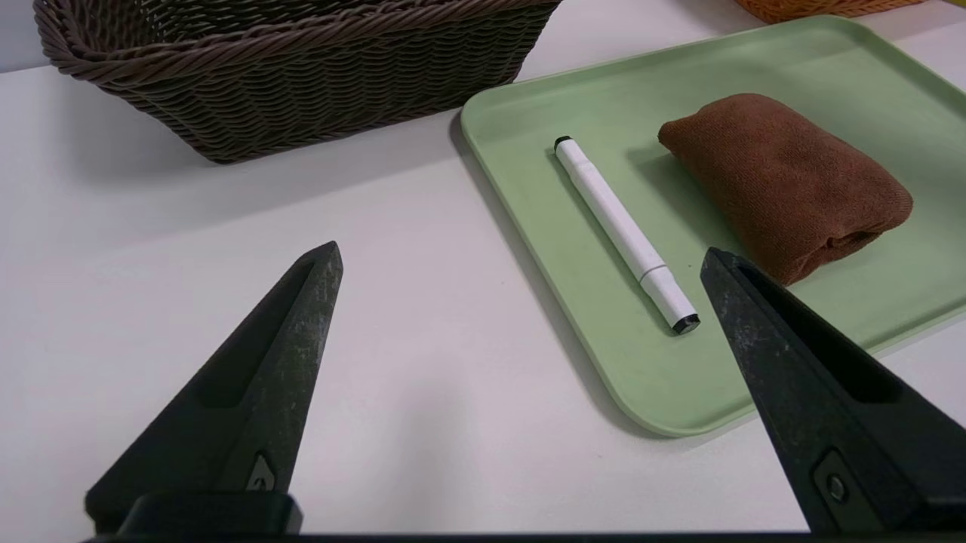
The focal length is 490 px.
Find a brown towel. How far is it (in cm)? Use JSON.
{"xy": [806, 197], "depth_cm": 25.8}
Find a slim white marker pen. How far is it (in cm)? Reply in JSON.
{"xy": [645, 262], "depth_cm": 27.1}
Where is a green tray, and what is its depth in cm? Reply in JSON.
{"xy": [816, 61], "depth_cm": 40.7}
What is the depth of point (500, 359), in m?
0.26
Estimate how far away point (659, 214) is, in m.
0.31
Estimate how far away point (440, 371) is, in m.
0.25
